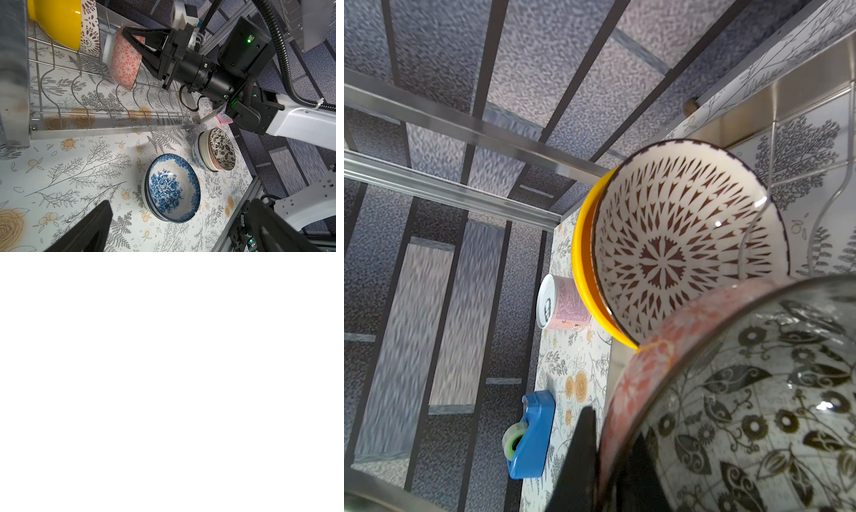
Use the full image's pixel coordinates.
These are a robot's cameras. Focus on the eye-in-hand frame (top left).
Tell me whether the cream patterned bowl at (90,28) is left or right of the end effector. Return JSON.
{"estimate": "left"}
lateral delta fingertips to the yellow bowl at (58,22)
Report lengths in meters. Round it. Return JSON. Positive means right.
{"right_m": -0.18}
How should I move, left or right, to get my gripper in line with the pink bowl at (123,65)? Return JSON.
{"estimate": "left"}
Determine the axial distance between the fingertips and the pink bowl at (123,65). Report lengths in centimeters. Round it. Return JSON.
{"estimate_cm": 19}
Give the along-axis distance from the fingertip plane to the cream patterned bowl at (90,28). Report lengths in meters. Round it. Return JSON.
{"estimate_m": 0.21}
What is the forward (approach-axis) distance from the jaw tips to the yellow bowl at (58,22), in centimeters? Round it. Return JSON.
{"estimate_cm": 19}
